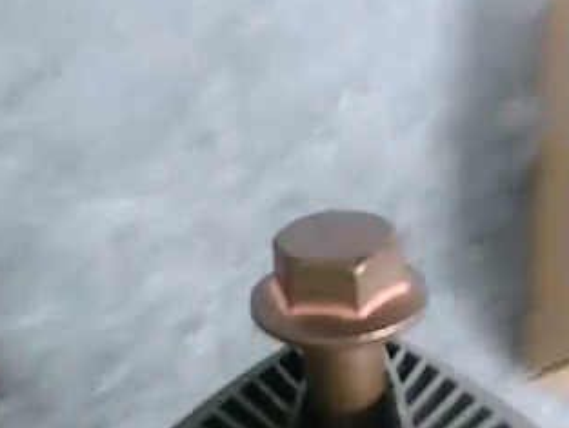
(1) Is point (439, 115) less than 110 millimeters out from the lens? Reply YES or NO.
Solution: NO.
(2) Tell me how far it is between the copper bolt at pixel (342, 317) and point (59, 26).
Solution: About 156 millimeters.
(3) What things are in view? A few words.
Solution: Flanged hex bolt, black ribbed gripper, fluffy pale surface, brown edge
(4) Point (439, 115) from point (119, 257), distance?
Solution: About 119 millimeters.
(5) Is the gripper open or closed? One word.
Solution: Closed
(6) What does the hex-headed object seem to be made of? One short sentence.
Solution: It seems to be made of copper-coloured metal.
